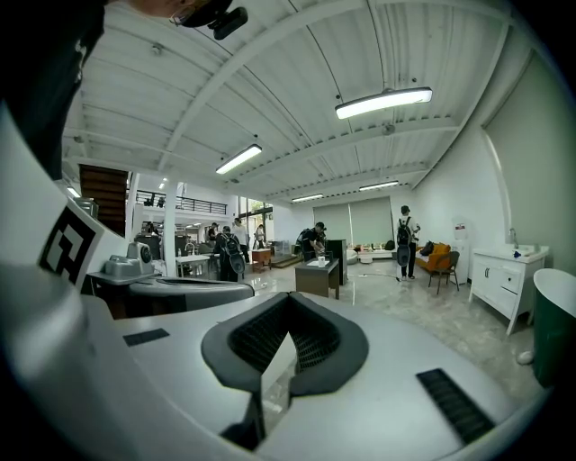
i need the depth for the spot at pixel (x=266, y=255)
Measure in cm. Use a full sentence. In this image, the depth of the spot at pixel (x=266, y=255) is roughly 488.0 centimetres.
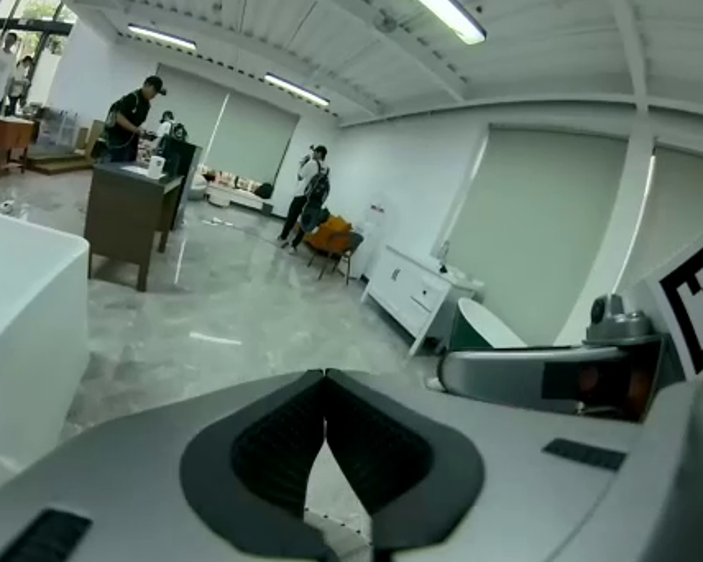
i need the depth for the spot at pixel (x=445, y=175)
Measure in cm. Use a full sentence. In this image, the depth of the spot at pixel (x=445, y=175) is roughly 290.5 centimetres.
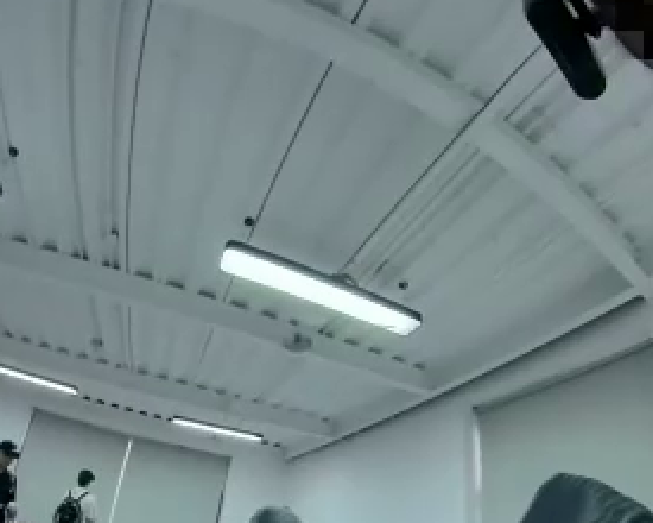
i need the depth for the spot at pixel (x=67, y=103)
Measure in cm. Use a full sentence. In this image, the depth of the spot at pixel (x=67, y=103) is roughly 157.2 centimetres.
